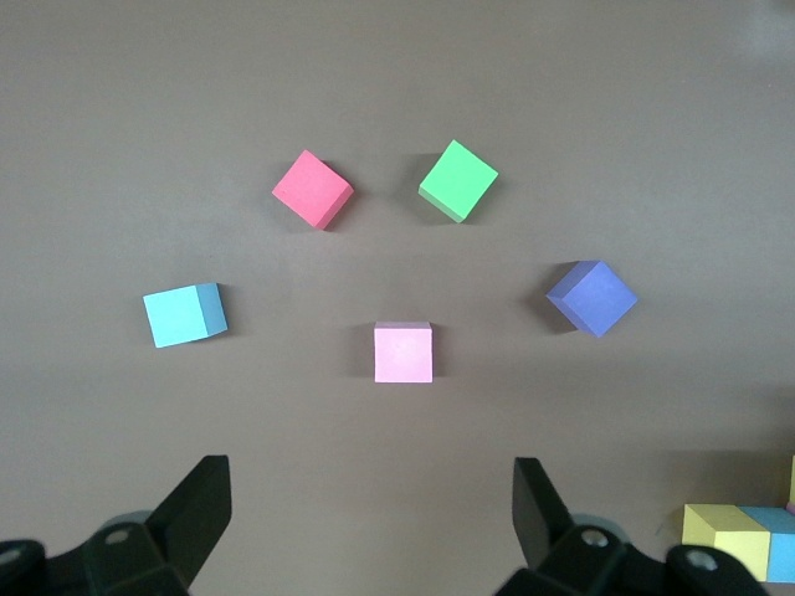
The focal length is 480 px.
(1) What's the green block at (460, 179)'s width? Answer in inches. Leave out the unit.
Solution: 2.3
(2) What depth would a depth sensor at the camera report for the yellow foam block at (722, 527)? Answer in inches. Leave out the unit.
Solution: 21.8
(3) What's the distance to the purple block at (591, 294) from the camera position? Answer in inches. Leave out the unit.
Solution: 20.4
